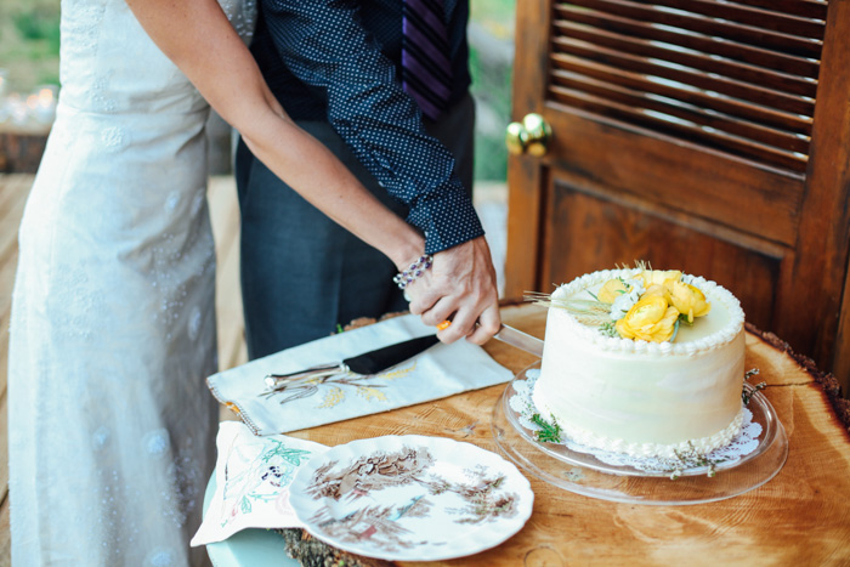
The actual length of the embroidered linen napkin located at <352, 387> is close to 1.1 feet.
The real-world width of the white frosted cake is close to 0.7 feet.
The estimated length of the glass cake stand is 0.9 feet.
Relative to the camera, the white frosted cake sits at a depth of 4.2 feet.
